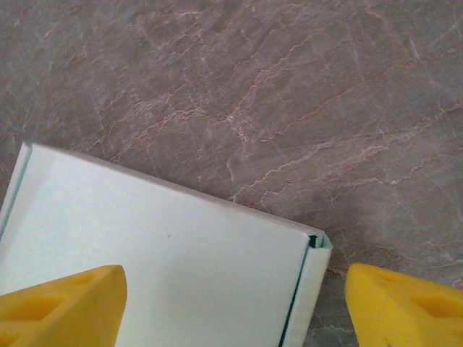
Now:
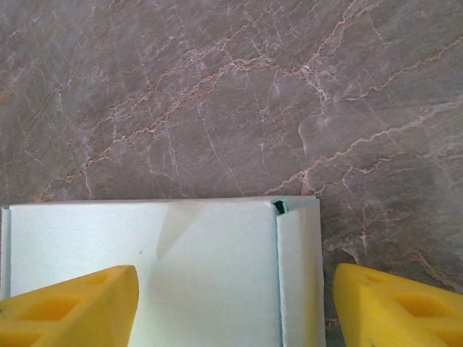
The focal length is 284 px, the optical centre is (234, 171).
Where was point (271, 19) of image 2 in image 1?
[203, 81]
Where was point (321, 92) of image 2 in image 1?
[242, 135]
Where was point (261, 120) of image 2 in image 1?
[198, 157]
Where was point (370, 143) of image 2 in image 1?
[278, 172]
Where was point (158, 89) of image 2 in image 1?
[111, 133]
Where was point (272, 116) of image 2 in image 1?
[207, 154]
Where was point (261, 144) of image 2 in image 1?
[199, 176]
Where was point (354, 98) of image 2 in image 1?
[265, 140]
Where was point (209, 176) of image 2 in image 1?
hidden
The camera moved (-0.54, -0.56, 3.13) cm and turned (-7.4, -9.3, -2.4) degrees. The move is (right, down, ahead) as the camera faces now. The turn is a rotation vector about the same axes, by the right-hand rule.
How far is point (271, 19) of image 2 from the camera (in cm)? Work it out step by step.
In image 1: (203, 81)
Lens distortion: small
Corrected for the turn = (203, 81) rotated by (7.4, 9.3, 2.4) degrees = (254, 39)
Disparity in y = 39 − 19 = 20 px
Pixels from centre = 39 − 171 = -132 px
Depth = (focal length × move down − pixels from centre × move ahead) / disparity = (284 × (-0.56) − (-132) × 3.13) / 20 = (-159.04 − (-413.16)) / 20 = 254.12 / 20 = 12.7 cm
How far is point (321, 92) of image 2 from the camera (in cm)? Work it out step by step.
In image 1: (242, 135)
Lens distortion: small
Corrected for the turn = (242, 135) rotated by (7.4, 9.3, 2.4) degrees = (292, 97)
Disparity in x = 292 − 321 = -29 px
Pixels from centre = 292 − 234 = 58 px
Depth = (focal length × move right − pixels from centre × move ahead) / disparity = (284 × (-0.54) − 58 × 3.13) / (-29) = (-153.36 − 181.54) / (-29) = -334.9 / (-29) = 11.5 cm
